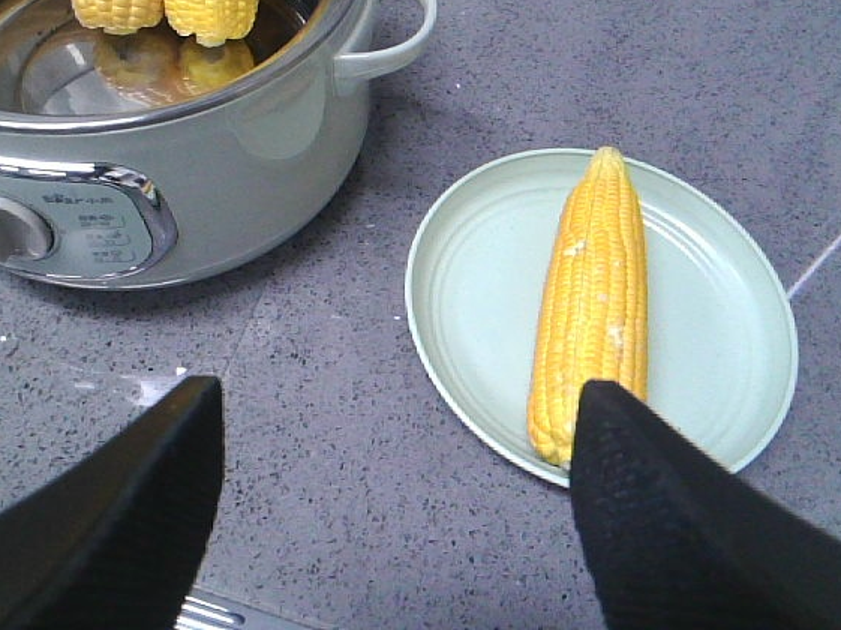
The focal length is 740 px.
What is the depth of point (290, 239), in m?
0.418
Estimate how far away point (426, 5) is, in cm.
34.8
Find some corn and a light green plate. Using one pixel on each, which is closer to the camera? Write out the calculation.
Corn: at (592, 323), depth ≈ 34.4 cm
Light green plate: at (723, 353), depth ≈ 38.2 cm
Compare the depths: 34.4 < 38.2
Answer: corn
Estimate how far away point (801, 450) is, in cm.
37.2
